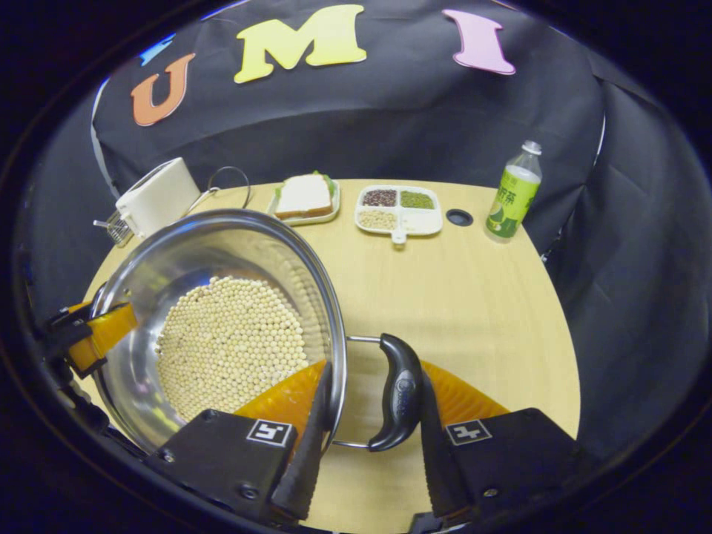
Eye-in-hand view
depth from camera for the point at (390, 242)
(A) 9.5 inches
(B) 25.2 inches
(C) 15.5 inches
C
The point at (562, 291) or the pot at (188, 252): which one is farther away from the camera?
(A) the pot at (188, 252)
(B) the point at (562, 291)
B
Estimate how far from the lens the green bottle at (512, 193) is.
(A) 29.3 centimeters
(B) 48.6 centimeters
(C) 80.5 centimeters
A
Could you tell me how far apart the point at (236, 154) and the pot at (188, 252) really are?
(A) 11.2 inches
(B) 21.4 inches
B
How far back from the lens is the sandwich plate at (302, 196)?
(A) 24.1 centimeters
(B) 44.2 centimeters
B
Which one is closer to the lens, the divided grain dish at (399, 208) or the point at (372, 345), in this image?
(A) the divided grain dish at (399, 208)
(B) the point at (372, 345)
B
